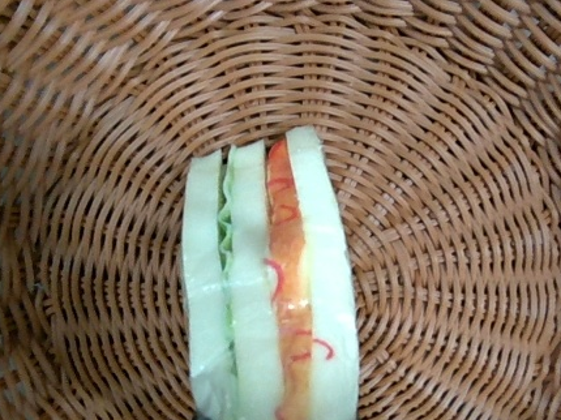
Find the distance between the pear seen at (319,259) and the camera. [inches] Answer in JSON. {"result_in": null}
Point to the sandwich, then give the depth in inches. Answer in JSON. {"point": [275, 325], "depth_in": 5.4}
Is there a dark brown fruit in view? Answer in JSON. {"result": false}
